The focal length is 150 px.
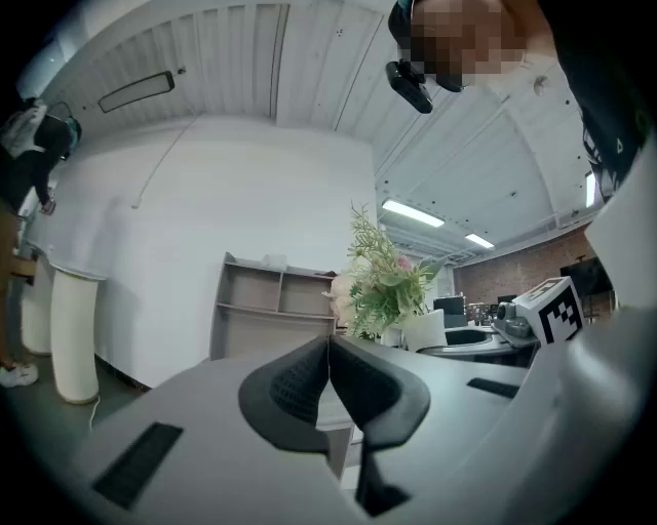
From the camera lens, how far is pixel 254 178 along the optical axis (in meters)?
1.15

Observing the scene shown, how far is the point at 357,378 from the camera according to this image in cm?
7.5

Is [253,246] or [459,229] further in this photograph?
[459,229]

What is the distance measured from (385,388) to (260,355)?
0.210 ft

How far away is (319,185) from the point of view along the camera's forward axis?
4.219 feet

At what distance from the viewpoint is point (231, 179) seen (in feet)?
3.62

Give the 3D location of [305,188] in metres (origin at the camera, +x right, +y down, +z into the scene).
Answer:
(-0.201, -0.632, 1.246)

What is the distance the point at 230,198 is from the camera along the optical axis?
3.535ft

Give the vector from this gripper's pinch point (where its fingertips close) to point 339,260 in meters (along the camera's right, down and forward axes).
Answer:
(0.072, -0.059, 1.079)

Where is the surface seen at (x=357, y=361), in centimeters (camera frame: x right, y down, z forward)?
(1.6, 5.5, 7.6)

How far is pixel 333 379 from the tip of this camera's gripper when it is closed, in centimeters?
3.6

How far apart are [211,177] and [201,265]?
2.529 feet

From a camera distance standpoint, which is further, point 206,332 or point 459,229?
point 459,229

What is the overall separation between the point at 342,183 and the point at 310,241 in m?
0.67

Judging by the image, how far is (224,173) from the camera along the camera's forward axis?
1095 mm

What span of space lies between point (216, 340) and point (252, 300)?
37.9 centimetres

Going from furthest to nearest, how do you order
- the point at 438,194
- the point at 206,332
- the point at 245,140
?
1. the point at 438,194
2. the point at 245,140
3. the point at 206,332

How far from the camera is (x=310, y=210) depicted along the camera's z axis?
121.8cm

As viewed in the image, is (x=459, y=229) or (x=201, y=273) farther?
(x=459, y=229)

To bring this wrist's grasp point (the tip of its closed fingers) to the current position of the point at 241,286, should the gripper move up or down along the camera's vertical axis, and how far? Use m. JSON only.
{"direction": "down", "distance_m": 0.121}

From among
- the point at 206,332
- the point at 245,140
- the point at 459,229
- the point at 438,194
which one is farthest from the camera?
the point at 459,229

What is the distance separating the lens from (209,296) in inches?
36.11

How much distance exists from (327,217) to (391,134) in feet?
4.32

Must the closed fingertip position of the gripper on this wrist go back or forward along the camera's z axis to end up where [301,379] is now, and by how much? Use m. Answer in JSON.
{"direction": "back", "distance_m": 0.037}

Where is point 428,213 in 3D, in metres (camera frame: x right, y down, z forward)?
(1.597, -0.770, 2.179)

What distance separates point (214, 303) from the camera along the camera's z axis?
0.92 m

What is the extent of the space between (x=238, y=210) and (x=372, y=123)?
163.9 cm
